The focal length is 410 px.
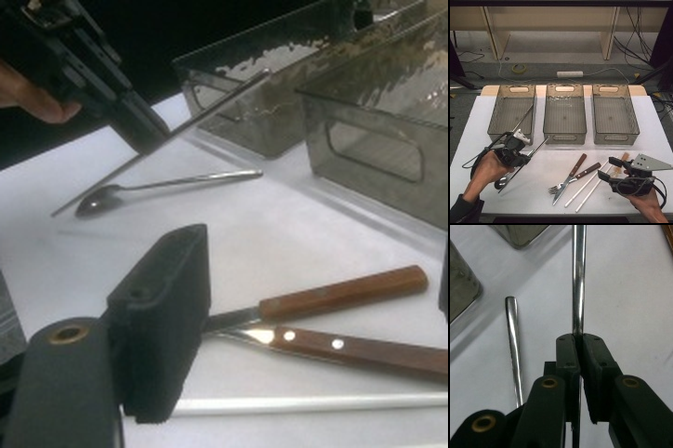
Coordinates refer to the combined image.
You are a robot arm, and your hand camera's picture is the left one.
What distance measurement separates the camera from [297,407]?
0.632ft

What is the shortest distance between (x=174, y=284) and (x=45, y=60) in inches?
9.35

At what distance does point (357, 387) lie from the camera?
19.0 cm

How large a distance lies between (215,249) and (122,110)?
0.117m

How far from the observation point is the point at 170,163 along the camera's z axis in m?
0.437

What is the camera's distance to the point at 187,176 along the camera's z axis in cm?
40.7

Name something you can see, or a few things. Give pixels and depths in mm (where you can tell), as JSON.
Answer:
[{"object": "steel spoon", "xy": [165, 183], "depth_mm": 399}, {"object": "wooden-handled knife", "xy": [342, 292], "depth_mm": 226}, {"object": "utensil", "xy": [219, 105]}]

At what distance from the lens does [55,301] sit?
0.313 m

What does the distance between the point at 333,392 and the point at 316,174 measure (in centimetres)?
19.9

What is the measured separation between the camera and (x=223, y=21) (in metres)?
0.811

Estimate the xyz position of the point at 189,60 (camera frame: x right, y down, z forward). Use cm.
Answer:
(-3.6, -17.6, 44.8)

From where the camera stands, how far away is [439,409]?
0.557 feet

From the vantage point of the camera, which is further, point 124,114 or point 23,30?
point 124,114

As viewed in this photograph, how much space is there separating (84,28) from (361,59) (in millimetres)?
216

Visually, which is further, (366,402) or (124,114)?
(124,114)

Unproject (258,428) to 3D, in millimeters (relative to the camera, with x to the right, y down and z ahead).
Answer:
(17, 97, 192)

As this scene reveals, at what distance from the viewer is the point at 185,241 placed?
0.298 feet

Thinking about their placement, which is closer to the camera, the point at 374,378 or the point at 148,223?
the point at 374,378
